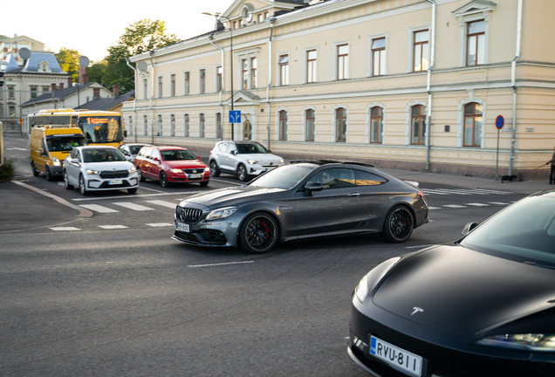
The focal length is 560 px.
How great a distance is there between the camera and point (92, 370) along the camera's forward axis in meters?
4.40

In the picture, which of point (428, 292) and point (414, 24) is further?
point (414, 24)

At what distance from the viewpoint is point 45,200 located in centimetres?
1747

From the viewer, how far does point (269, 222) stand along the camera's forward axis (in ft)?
30.4

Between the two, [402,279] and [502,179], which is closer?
[402,279]

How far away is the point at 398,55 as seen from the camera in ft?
105

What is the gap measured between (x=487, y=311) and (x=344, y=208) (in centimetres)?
628

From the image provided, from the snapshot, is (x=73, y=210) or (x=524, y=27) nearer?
(x=73, y=210)

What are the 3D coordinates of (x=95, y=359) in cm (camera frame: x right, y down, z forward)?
(-150, 141, 463)

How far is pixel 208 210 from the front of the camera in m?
9.04

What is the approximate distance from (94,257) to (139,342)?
4.34 m

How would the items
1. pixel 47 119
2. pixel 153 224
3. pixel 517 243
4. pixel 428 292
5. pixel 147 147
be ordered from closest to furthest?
pixel 428 292, pixel 517 243, pixel 153 224, pixel 147 147, pixel 47 119

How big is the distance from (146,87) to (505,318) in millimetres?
62217

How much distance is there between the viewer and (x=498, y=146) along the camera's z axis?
26625 mm

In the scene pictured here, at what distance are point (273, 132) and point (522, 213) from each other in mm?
37755

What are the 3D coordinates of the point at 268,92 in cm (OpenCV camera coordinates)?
(-69, -721, 4238)

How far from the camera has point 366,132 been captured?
34062mm

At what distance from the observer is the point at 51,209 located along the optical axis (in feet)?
50.8

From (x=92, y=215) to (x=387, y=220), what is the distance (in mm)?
8176

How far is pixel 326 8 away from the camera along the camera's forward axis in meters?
36.2

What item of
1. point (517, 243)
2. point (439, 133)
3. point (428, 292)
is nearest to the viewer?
point (428, 292)

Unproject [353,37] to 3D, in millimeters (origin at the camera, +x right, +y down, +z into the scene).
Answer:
(4745, -9409, 34906)

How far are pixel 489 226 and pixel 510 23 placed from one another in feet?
79.8
